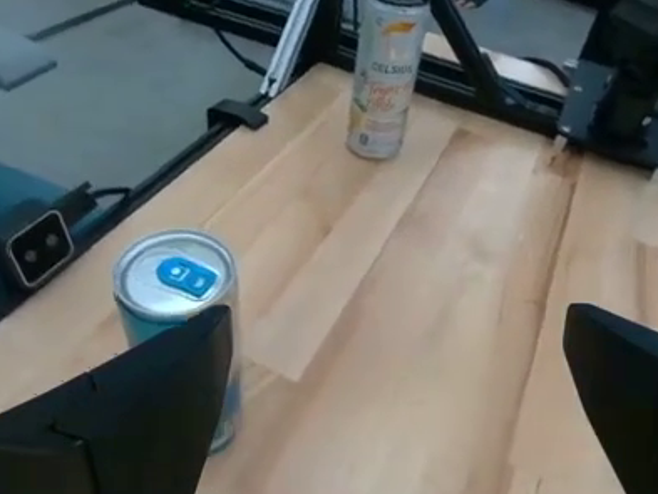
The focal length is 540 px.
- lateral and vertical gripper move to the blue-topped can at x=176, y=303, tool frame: 9 centimetres to the left, then 5 centimetres down
